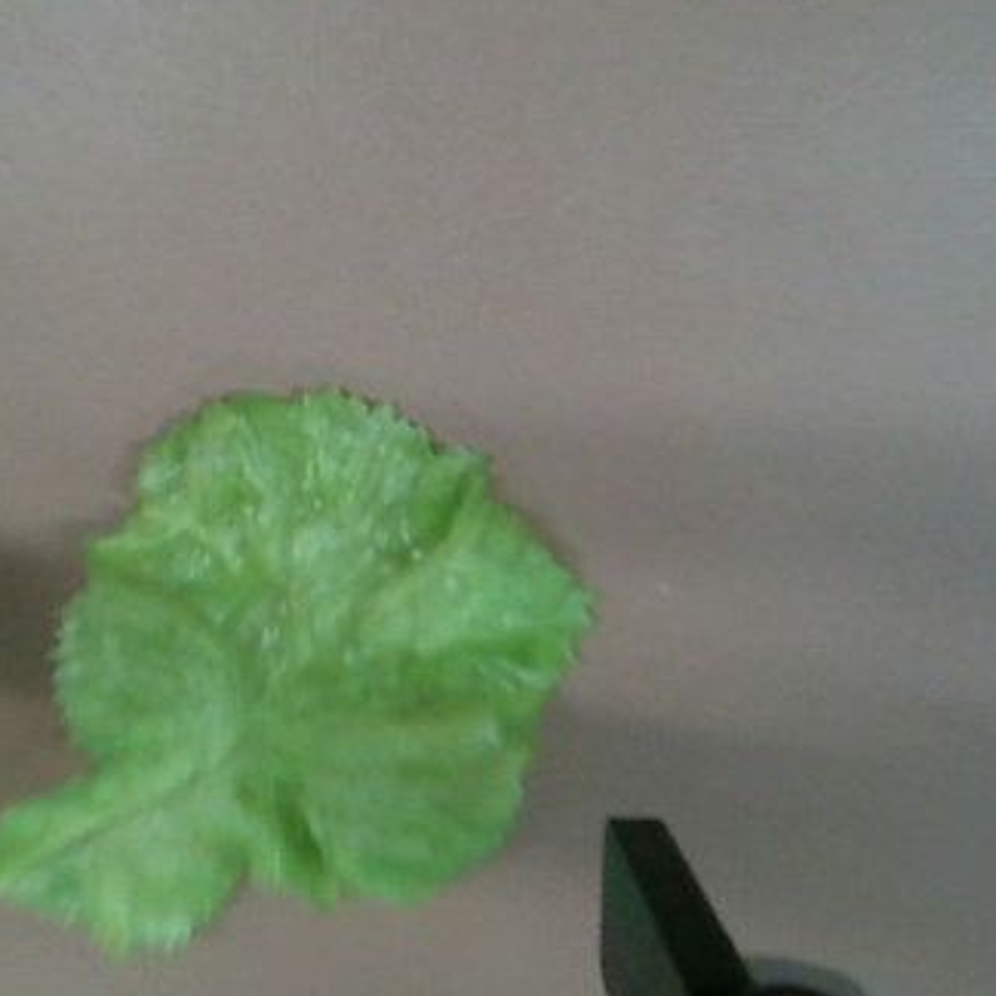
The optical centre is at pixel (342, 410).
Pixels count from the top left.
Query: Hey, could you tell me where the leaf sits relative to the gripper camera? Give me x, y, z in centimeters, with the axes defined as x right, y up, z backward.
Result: (-0.6, -5.4, -27.7)
